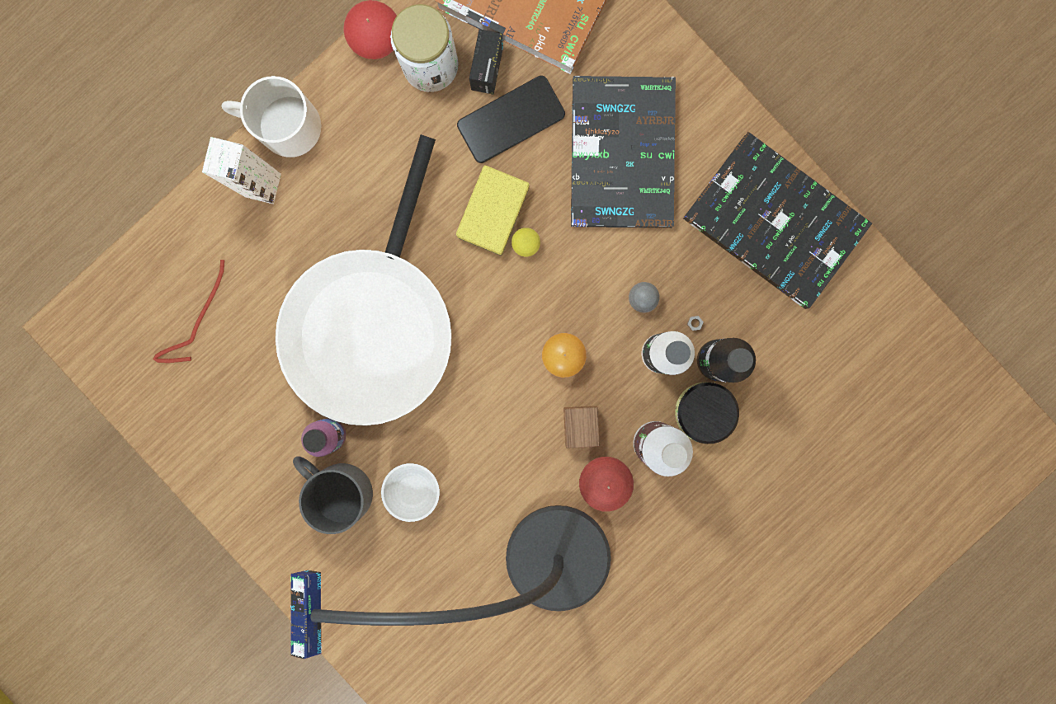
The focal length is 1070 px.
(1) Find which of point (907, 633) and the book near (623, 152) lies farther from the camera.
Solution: Point (907, 633)
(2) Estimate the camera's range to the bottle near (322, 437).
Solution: About 1.40 meters
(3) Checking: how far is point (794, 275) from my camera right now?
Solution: About 1.49 meters
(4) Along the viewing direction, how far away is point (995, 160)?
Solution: About 2.16 meters
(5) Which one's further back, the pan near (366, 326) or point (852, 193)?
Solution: Point (852, 193)
